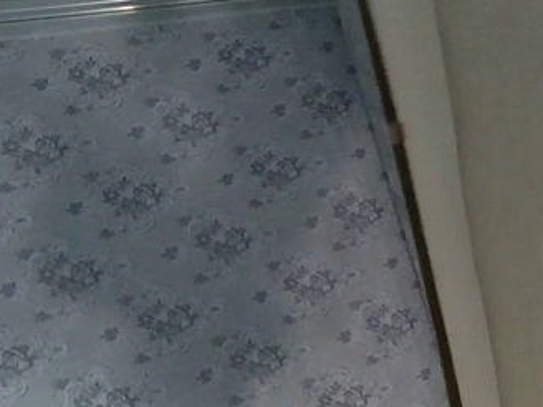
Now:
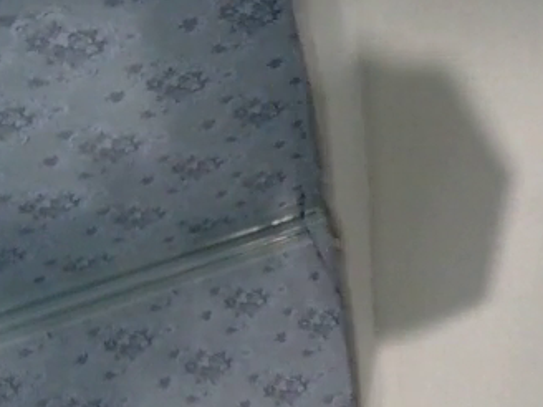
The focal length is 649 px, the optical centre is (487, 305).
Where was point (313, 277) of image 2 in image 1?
[327, 47]
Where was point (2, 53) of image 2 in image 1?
out of view
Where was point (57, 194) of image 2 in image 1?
out of view
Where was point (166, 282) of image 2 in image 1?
[151, 12]
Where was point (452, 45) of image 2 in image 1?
out of view
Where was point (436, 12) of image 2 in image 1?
out of view
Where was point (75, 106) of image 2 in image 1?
out of view
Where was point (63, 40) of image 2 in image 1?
out of view
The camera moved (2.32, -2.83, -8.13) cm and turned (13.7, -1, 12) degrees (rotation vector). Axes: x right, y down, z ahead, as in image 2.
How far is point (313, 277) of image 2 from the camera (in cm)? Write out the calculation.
In image 1: (327, 47)
Lens distortion: small
Without the rotation = (327, 47) rotated by (-13.7, 1, -12) degrees = (316, 248)
Parallax in y = 248 - 277 = -29 px
Pixels from centre = 248 - 305 = -57 px
Depth = (focal length × move down - pixels from centre × move ahead) / parallax = (649 × (-2.83) - (-57) × (-8.13)) / (-29) = (-1836.67 - 463.41) / (-29) = -2300.08 / (-29) = 79.3 cm
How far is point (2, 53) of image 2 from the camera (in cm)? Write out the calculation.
In image 1: out of view, so can't triangulate
Depth by eye ≈ 43.3 cm
